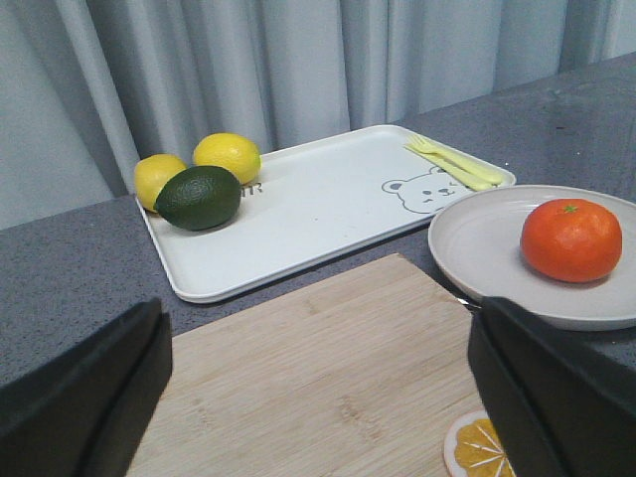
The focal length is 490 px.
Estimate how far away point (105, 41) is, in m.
0.568
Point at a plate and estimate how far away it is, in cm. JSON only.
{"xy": [475, 233], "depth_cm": 46.0}
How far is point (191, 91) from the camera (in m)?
0.656
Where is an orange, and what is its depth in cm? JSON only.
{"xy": [570, 236], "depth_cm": 36.2}
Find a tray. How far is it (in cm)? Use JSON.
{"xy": [325, 198], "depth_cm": 55.5}
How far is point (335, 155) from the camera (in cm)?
66.6
